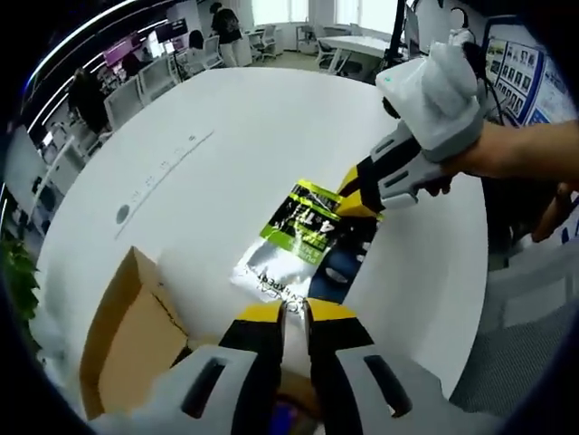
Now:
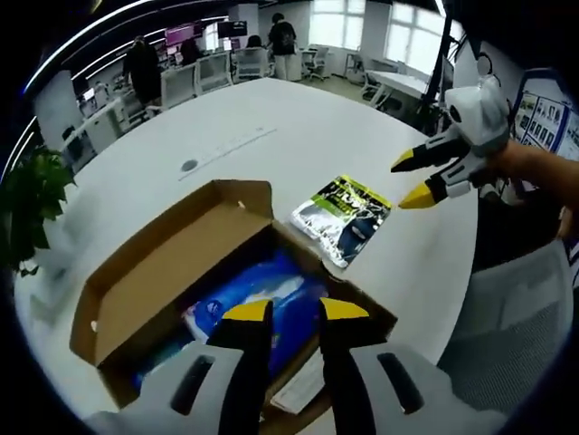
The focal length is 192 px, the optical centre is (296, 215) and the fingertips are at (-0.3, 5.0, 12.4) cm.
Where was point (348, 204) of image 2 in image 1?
[315, 229]
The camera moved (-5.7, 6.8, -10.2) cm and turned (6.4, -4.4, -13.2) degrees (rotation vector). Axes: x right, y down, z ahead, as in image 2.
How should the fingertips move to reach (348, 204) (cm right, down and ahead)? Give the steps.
Match in image 1: (315, 229)
Lens distortion: small
With the camera's turn undone = (315, 229) rotated by (-6.4, 4.4, 13.2) degrees = (324, 257)
Disparity in y = 257 - 204 = 53 px
Pixels from centre = 257 - 215 = 42 px
Depth = (focal length · move down - pixels from centre · move ahead) / disparity = (192 · 6.8 - 42 · (-10.2)) / 53 = (1305.6 - (-428.4)) / 53 = 1734 / 53 = 32.7 cm
Right of the camera ≈ 9.2 cm
Down from the camera ≈ -2.0 cm
From the fingertips = (right, down, depth) - fingertips = (9.2, -2.0, 32.7) - (-0.3, 5.0, 12.4) = (9.5, -7.0, 20.3) cm
Would the fingertips close on that exact spot? no
